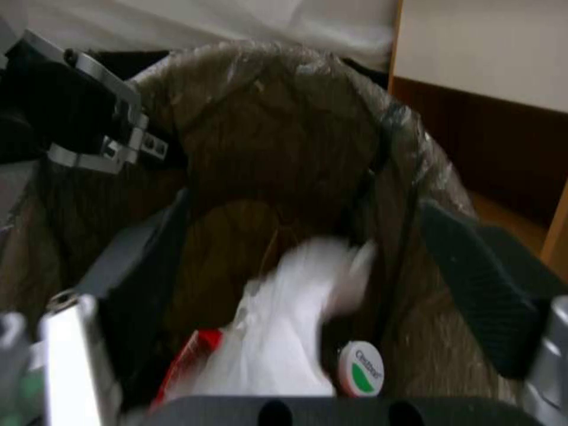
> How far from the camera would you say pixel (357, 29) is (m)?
I'd say 0.593 m.
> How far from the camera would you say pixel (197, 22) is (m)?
I'd say 0.489 m.
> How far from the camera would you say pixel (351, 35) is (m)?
I'd say 0.591 m.
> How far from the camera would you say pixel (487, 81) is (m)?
I'd say 0.484 m.
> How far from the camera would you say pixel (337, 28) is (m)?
I'd say 0.575 m.
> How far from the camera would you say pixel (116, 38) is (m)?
I'd say 0.459 m.
